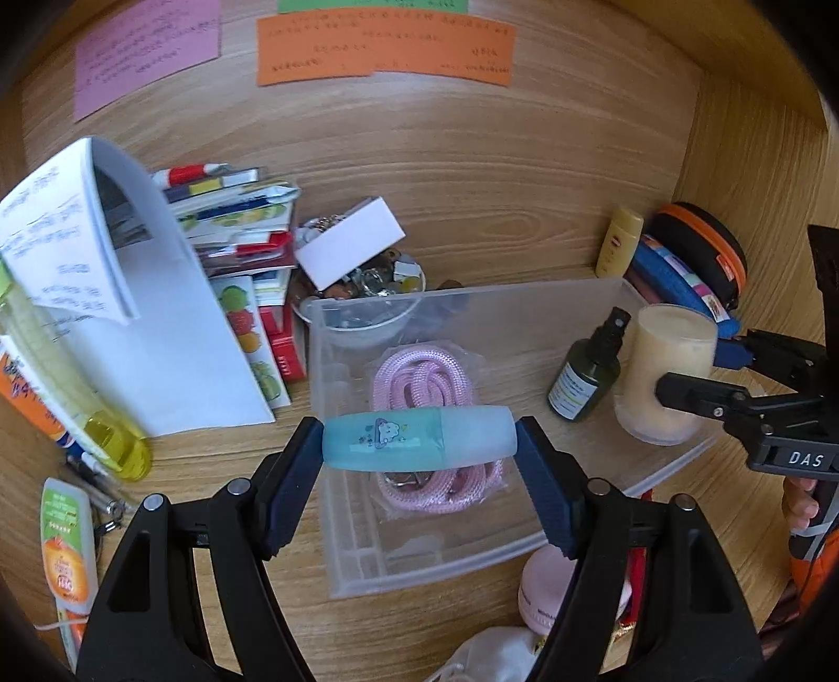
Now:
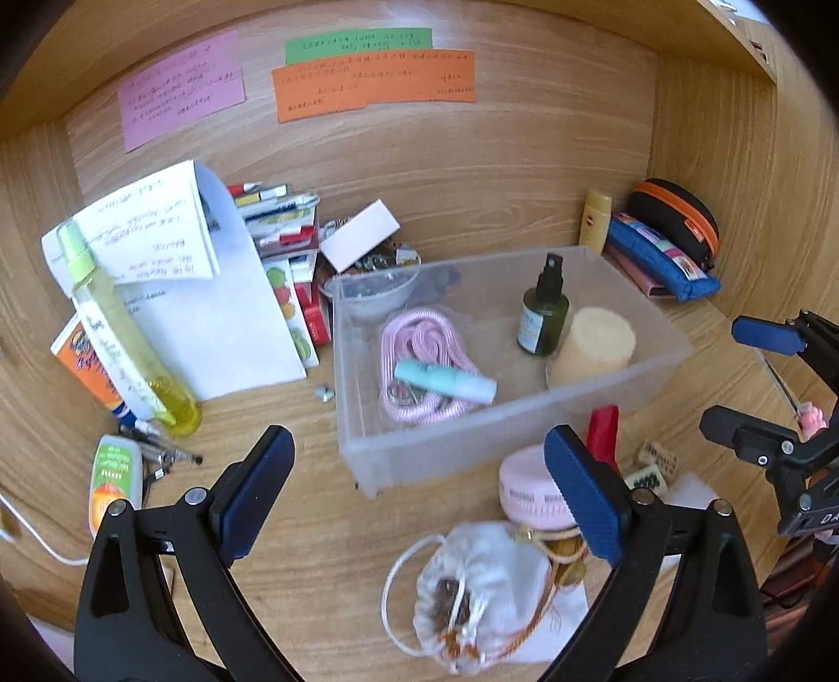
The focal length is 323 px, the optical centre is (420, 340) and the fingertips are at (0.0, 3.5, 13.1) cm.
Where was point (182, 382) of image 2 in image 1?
[127, 417]
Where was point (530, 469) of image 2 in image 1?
[556, 587]
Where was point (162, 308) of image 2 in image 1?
[95, 332]
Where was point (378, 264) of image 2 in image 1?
[371, 281]
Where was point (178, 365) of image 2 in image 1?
[120, 398]
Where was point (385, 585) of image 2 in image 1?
out of view
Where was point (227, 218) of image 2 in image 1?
[158, 223]
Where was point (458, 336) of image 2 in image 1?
[469, 384]
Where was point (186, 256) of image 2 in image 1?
[93, 288]
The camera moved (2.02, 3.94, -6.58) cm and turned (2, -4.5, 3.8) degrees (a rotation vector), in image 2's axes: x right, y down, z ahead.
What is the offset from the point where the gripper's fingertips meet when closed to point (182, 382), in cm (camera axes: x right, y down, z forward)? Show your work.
Same point in image 1: (127, 417)
Lens distortion: too large to triangulate
Depth by eye ≈ 25.0 cm
Right of the camera ≈ -23.1 cm
Down from the camera ≈ 4.1 cm
From the fingertips = (right, down, depth) - fingertips = (-23.1, 4.1, 25.0) - (0.0, 3.5, 13.1) = (-23.1, 0.6, 11.9) cm
Between the fingers? no
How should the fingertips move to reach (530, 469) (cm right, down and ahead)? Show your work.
Same point in image 1: (556, 587)
Lens distortion: too large to triangulate
Depth by eye ≈ 16.4 cm
Right of the camera ≈ 6.2 cm
Down from the camera ≈ 7.3 cm
From the fingertips = (right, down, depth) - fingertips = (6.2, 7.3, 16.4) - (0.0, 3.5, 13.1) = (6.2, 3.8, 3.3) cm
Between the fingers? no
